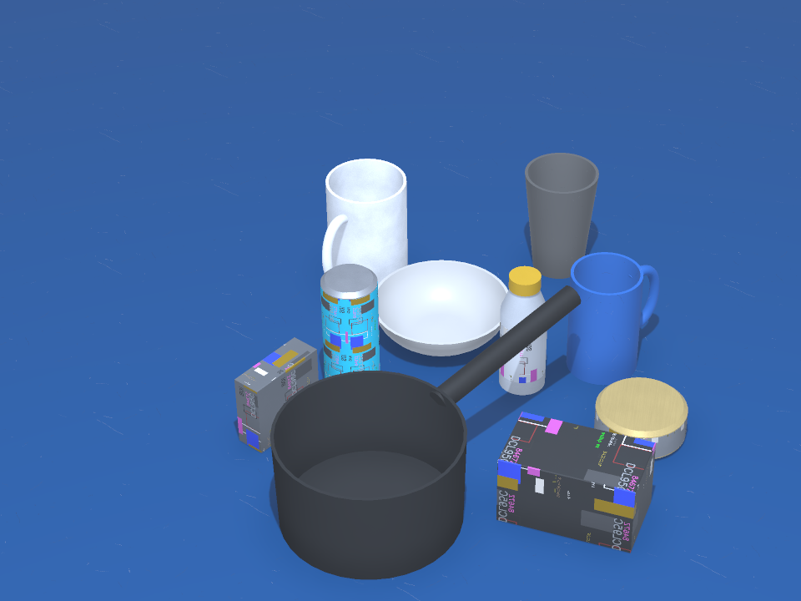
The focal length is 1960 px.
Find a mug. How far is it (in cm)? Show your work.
Position in the image: (607, 316)
Endpoints: (610, 383), (616, 253)
Apparent span = sqrt((616 - 610)^2 + (383 - 253)^2) = 130 px
Physical span: about 12.5 cm
Distance from the camera = focal length * physical span / apparent span = 1960 * 12.5 / 130 = 188.5 cm
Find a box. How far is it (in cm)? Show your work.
Position in the image: (272, 389)
Endpoints: (238, 432), (303, 342)
Apparent span = sqrt((303 - 238)^2 + (432 - 342)^2) = 111 px
Physical span: about 10.3 cm
Distance from the camera = focal length * physical span / apparent span = 1960 * 10.3 / 111 = 181.9 cm
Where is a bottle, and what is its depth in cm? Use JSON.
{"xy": [514, 310], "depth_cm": 182.3}
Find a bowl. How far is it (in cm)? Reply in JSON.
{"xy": [440, 306], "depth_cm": 198.2}
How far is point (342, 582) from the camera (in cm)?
168.2
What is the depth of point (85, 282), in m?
2.030
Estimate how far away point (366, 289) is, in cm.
179.2
